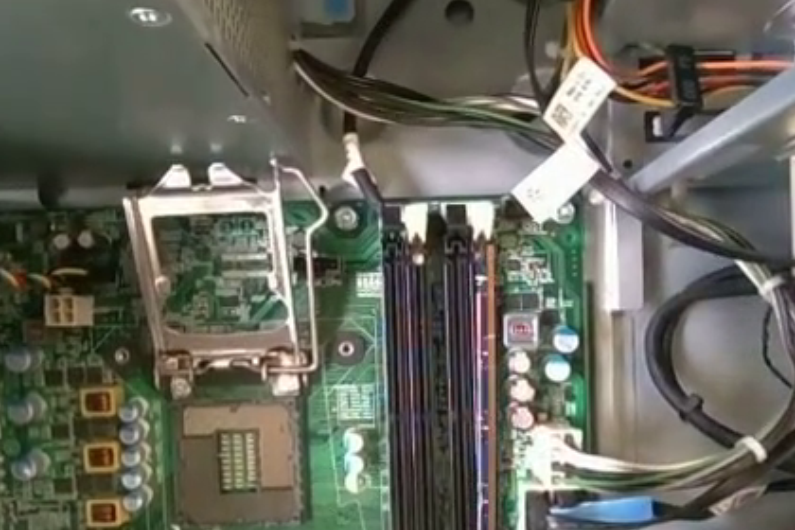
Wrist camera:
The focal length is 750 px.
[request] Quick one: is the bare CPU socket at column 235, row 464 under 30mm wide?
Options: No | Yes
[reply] No
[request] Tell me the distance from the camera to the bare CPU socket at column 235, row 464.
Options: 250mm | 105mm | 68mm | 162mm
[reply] 250mm
